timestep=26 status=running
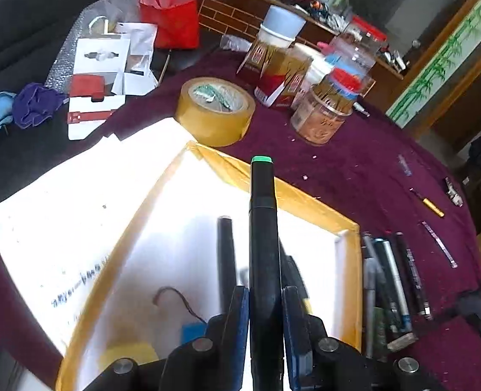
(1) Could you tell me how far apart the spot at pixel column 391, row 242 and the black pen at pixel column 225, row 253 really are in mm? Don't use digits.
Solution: Two hundred ninety millimetres
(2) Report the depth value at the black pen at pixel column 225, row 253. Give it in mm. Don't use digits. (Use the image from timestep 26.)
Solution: Two hundred forty-five millimetres
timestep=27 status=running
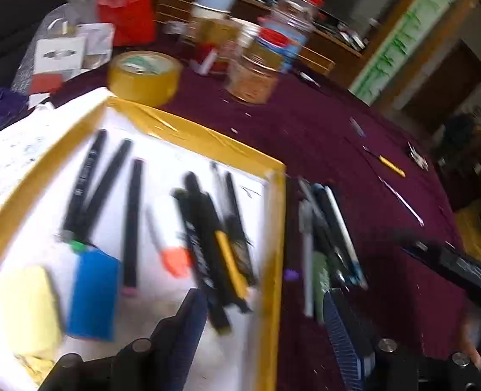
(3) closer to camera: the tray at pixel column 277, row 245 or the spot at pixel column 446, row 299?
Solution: The tray at pixel column 277, row 245
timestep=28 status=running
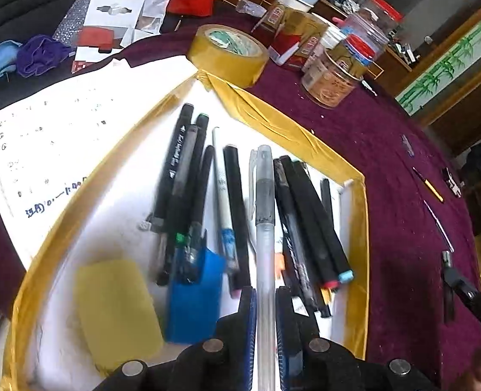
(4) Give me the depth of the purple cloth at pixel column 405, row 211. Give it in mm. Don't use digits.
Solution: Three hundred eighty-nine millimetres
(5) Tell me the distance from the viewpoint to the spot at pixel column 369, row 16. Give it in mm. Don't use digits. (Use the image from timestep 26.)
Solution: One thousand forty-two millimetres
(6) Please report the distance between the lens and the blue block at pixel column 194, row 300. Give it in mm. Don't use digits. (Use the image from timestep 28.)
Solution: One hundred fifty-six millimetres
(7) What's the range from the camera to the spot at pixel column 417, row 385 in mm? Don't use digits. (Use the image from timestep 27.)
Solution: Forty-five millimetres
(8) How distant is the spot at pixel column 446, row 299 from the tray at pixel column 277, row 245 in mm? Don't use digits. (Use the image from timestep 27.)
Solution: Three hundred seventy-one millimetres
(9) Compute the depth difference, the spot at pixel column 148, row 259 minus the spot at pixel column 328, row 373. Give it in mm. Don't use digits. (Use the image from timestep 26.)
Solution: One hundred fifty-eight millimetres
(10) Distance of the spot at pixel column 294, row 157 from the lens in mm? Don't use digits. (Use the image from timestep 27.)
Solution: Three hundred ninety-two millimetres
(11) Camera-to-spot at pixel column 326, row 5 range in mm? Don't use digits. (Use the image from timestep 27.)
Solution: One thousand ninety-nine millimetres
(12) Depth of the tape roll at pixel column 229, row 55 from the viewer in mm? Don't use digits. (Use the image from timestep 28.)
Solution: Two hundred ninety-four millimetres
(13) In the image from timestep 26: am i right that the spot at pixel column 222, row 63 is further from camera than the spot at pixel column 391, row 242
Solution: Yes
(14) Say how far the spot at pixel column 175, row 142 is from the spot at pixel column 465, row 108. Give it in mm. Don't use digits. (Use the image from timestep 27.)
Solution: Five thousand five hundred sixty-nine millimetres
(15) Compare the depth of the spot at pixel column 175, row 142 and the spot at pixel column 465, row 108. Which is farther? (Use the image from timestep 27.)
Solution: The spot at pixel column 465, row 108
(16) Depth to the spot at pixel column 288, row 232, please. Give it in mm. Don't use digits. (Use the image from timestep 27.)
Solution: Two hundred eighty-one millimetres
